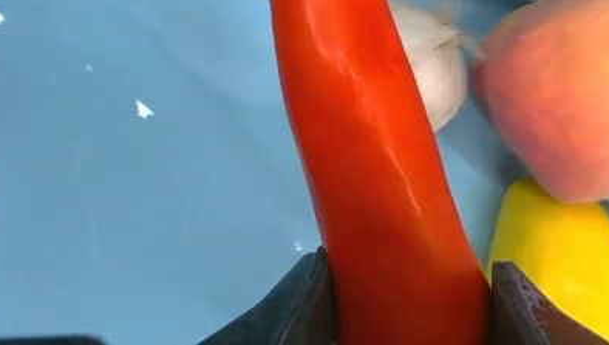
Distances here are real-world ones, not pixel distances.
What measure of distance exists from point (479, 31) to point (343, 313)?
16.4 cm

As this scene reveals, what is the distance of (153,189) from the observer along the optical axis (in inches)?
9.24

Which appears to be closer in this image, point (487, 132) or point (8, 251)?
point (8, 251)

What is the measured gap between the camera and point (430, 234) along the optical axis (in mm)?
116

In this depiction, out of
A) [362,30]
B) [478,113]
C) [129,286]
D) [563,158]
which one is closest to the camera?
[362,30]

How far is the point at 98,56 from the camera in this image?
0.747ft

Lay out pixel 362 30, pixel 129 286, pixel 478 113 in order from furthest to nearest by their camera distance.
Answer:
pixel 478 113
pixel 129 286
pixel 362 30

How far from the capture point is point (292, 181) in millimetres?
246

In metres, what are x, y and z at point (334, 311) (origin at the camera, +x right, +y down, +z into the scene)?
(0.006, 0.025, 0.126)

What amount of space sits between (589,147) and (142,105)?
0.147 m

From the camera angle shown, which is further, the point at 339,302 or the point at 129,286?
the point at 129,286

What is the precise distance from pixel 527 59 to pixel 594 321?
93mm

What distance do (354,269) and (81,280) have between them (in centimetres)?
13.4

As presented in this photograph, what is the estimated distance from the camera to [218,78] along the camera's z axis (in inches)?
9.36

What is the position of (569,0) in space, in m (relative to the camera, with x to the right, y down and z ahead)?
(0.091, -0.059, 0.215)

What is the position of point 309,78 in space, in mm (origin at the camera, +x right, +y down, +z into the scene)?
(1, -16, 114)

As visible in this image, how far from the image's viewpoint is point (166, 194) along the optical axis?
0.236 metres

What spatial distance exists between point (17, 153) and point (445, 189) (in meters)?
0.153

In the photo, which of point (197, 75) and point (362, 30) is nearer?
point (362, 30)

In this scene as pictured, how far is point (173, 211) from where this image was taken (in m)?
0.237

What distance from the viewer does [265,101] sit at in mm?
242

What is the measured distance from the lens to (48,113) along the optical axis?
225 millimetres
